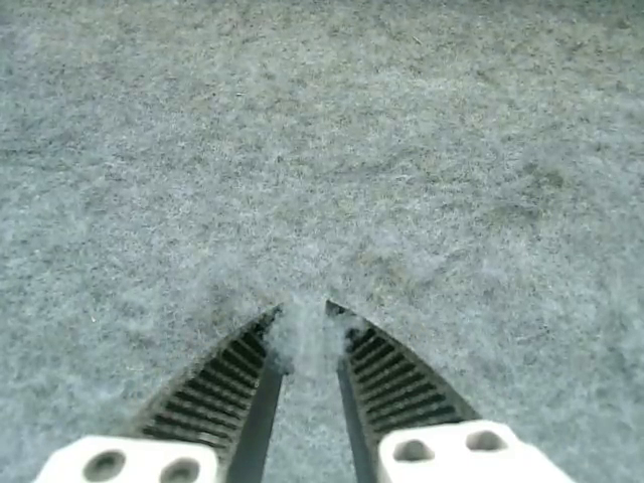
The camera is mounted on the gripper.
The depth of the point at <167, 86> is 0.223 metres.
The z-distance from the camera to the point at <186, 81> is 0.224 metres.
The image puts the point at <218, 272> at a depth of 0.180 metres.
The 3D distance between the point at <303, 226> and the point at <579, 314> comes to 0.112 metres.
